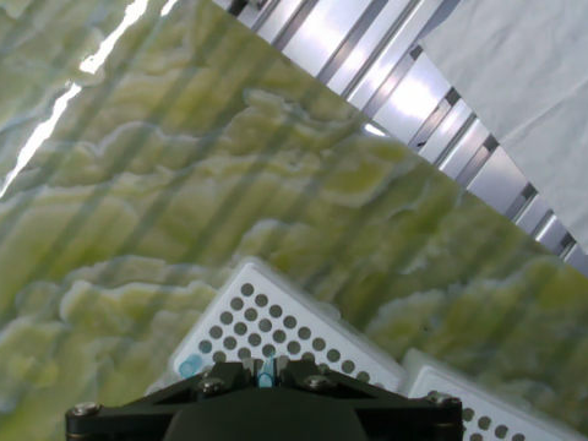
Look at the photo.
estimated 3D distance, the surface at <397, 49> to the surface at <330, 222> - 130 millimeters.
the surface at <397, 49> camera distance - 390 millimeters.
depth of the surface at <37, 148> - 393 millimeters.
the surface at <422, 141> observed depth - 388 millimeters.
depth of the surface at <317, 244> - 387 millimeters.
distance from camera to the surface at <523, 31> - 388 millimeters.
estimated 3D distance, the surface at <25, 286> to the surface at <317, 244> - 211 millimeters.
